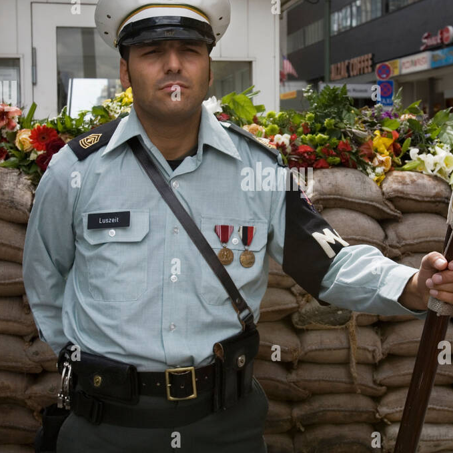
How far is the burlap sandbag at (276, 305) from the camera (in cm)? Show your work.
Opposite edges: (260, 305), (299, 305)
Actual size ≈ 19.3 cm
Apparent size = 299 - 260 = 39 px
Focal length ≈ 740 px
Depth = focal length * actual size / apparent size = 740 * 19.3 / 39 = 366.2 cm
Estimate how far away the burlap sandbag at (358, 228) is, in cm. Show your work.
Opposite edges: (322, 216), (385, 234)
Actual size ≈ 33.3 cm
Apparent size = sqrt((385 - 322)^2 + (234 - 216)^2) = 66 px
Depth = focal length * actual size / apparent size = 740 * 33.3 / 66 = 373.4 cm
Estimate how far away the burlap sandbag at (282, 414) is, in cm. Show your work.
Opposite edges: (278, 401), (278, 433)
Actual size ≈ 16.3 cm
Apparent size = 433 - 401 = 32 px
Depth = focal length * actual size / apparent size = 740 * 16.3 / 32 = 376.9 cm
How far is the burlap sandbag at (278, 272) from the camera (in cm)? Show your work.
Opposite edges: (271, 258), (271, 287)
Actual size ≈ 13.9 cm
Apparent size = 287 - 258 = 29 px
Depth = focal length * actual size / apparent size = 740 * 13.9 / 29 = 354.7 cm
